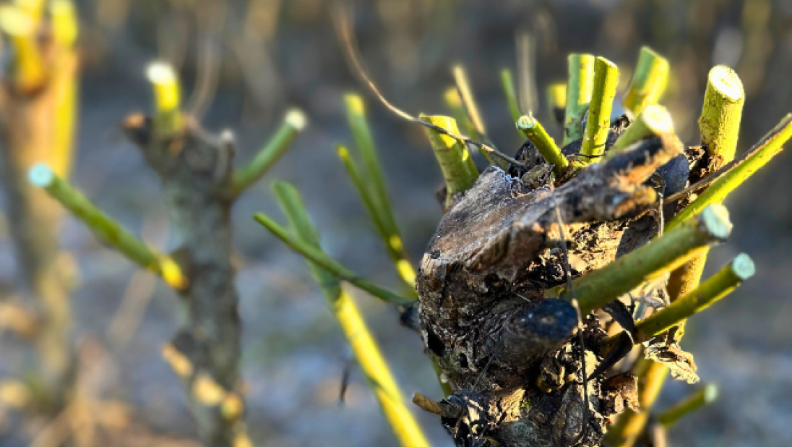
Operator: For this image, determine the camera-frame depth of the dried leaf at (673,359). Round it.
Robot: roughly 29 cm
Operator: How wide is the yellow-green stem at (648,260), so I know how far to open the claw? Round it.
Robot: roughly 1 cm
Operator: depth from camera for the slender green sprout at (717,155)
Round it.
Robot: roughly 29 cm
